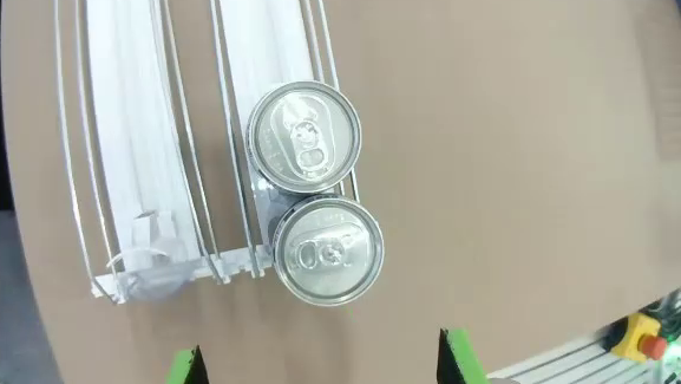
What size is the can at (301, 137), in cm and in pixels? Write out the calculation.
Real size: about 5.5 cm
Opposite edges: (246, 137), (360, 137)
Size in pixels = 360 - 246 = 114 px
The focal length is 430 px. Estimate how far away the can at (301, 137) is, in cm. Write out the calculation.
Depth = focal length * real size / size in pixels = 430 * 5.5 / 114 = 20.7 cm
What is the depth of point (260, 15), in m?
0.32
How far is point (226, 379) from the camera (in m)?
0.36
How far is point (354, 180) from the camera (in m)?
0.35
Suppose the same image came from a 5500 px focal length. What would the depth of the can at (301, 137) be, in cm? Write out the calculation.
Depth = focal length * real size / size in pixels = 5500 * 5.5 / 114 = 265.4 cm
